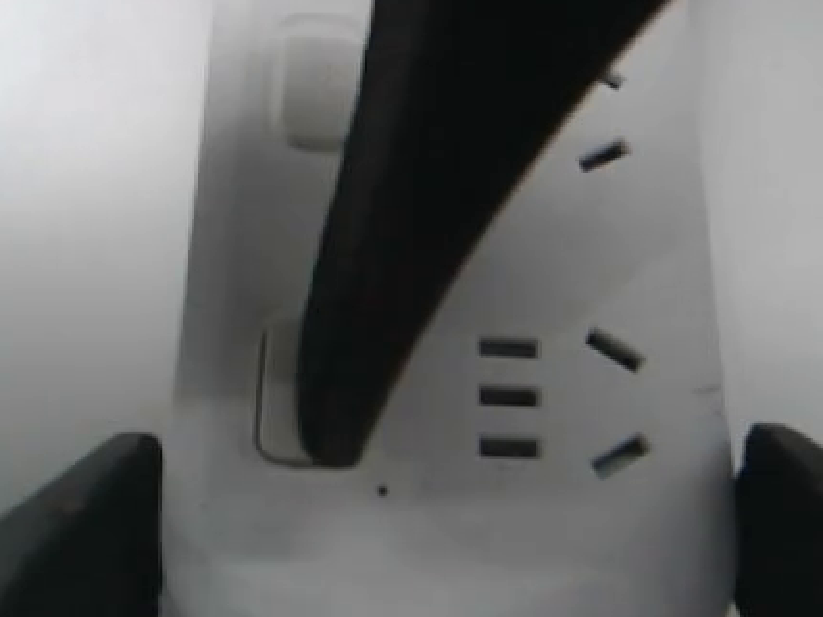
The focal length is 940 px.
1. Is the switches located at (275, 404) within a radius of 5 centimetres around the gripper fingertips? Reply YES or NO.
YES
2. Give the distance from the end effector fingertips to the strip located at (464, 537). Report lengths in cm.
0.8
